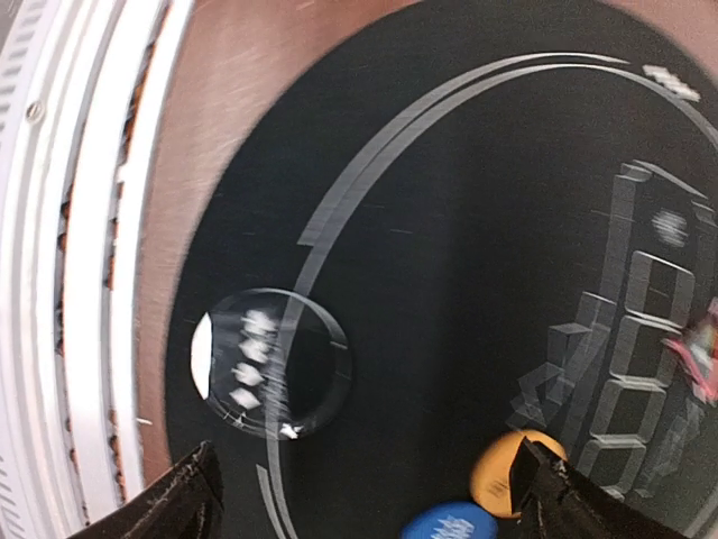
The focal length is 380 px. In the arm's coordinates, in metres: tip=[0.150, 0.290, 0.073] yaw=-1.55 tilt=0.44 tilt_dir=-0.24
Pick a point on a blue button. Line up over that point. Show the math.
Blue button: at (450, 521)
Where the gripper would land: (352, 398)
Gap right in the picture ≈ 0.047 m
Gap up in the picture ≈ -0.071 m
Picture right, in the arm's axes = (cos(yaw), sin(yaw)) = (cos(-1.55), sin(-1.55)) = (0.021, -1.000)
Picture up, in the arm's axes = (-sin(yaw), cos(yaw)) = (1.000, 0.021)
Move = gap right · picture right + gap up · picture up = 0.047 · (0.021, -1.000) + (-0.071) · (1.000, 0.021) = (-0.070, -0.048) m
Target = tip + move = (0.150, 0.290) + (-0.070, -0.048) = (0.080, 0.242) m
Length of the move = √((-0.070)² + (-0.048)²) = 0.085 m
Lined up already (within 0.02 m)? 0.085 ≥ 0.02, so no
